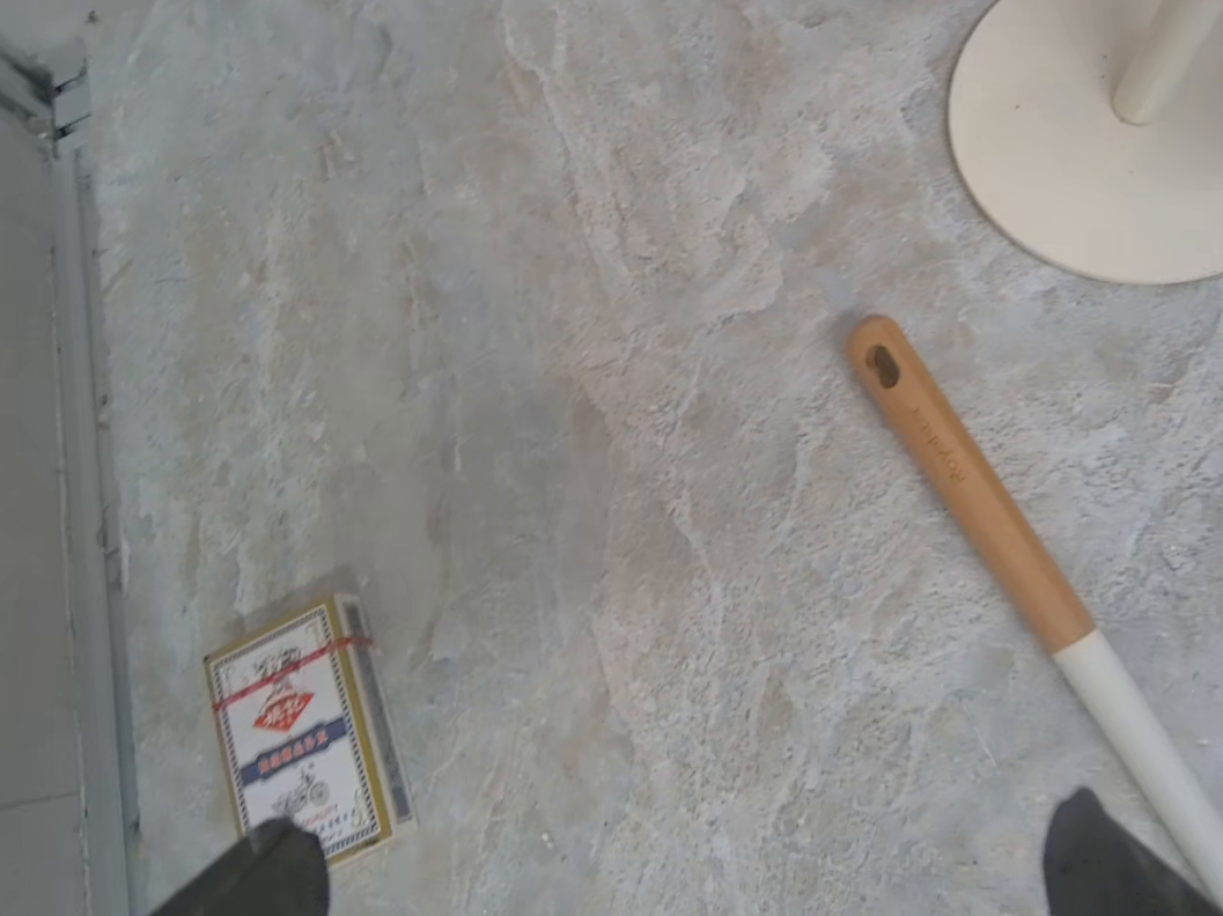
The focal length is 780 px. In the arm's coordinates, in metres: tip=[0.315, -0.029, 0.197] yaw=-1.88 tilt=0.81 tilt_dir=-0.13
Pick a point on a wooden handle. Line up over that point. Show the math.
Wooden handle: pixel (888, 366)
Spot straight below the gripper: (795, 734)
Error right in the picture ≈ 0.040 m
Error up in the picture ≈ 0.117 m
Picture right, in the arm's axes = (cos(yaw), sin(yaw)) = (cos(-1.88), sin(-1.88)) = (-0.304, -0.953)
Picture up, in the arm's axes = (-sin(yaw), cos(yaw)) = (0.953, -0.304)
Move = error right × picture right + error up × picture up = 0.040 × (-0.304, -0.953) + 0.117 × (0.953, -0.304) = (0.099, -0.074) m
New position = tip + move = (0.315, -0.029) + (0.099, -0.074) = (0.414, -0.103) m
Distance to move = √(0.099² + (-0.074)²) = 0.124 m
Already lined up (within 0.02 m)? 0.124 ≥ 0.02, so no
